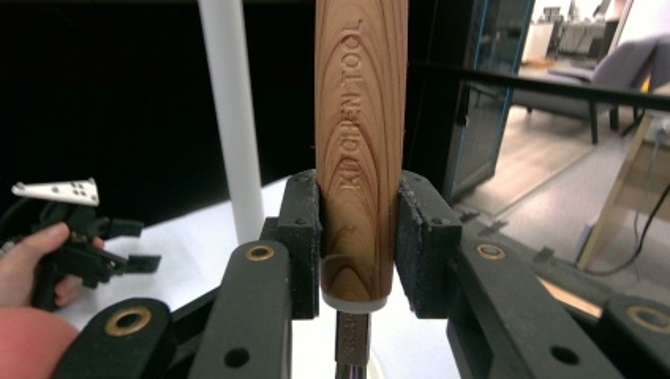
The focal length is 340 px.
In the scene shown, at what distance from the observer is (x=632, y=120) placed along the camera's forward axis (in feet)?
9.119

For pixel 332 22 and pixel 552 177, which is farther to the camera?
pixel 552 177

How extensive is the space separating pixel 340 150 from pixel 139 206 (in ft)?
4.180

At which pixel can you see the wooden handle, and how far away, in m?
(361, 142), 0.085 m

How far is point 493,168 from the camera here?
2093mm

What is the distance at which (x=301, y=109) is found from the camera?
1.352m

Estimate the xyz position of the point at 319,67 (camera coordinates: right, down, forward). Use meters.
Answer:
(-0.004, -0.030, 0.086)

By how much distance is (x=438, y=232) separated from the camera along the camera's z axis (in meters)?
0.073

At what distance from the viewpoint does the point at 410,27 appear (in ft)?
4.313

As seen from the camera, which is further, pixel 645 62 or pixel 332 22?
pixel 645 62

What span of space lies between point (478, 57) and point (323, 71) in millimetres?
1588

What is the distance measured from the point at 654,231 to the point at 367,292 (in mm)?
2343

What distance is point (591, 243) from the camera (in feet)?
4.724

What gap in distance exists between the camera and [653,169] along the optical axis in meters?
1.136

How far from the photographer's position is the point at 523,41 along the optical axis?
5.655 ft

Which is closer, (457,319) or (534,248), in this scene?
(457,319)

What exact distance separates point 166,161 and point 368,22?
123.9 cm

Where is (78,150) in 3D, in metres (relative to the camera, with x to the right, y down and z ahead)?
(-0.757, -0.113, 1.007)
